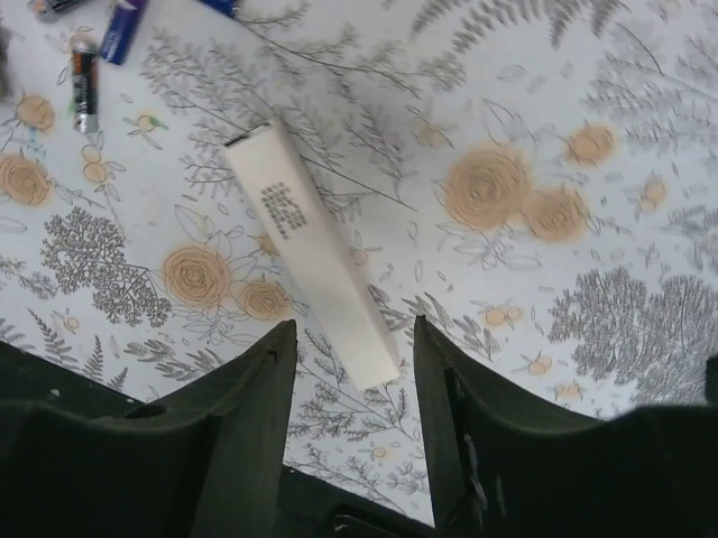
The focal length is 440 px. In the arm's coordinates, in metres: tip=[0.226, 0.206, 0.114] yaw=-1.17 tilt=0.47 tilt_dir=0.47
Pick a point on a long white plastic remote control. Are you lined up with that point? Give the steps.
Long white plastic remote control: pixel (263, 157)
Spot straight below the gripper: (364, 235)
Error right in the picture ~ -0.047 m
Error up in the picture ~ 0.045 m
Picture right, in the arm's axes = (cos(yaw), sin(yaw)) = (cos(-1.17), sin(-1.17)) = (0.390, -0.921)
Picture up, in the arm's axes = (-sin(yaw), cos(yaw)) = (0.921, 0.390)
Move = error right * picture right + error up * picture up = -0.047 * (0.390, -0.921) + 0.045 * (0.921, 0.390) = (0.023, 0.061) m
New position = tip + move = (0.226, 0.206) + (0.023, 0.061) = (0.249, 0.267) m
Length of the move = sqrt(0.023**2 + 0.061**2) = 0.065 m
Lined up (within 0.02 m)? 0.065 >= 0.02, so no
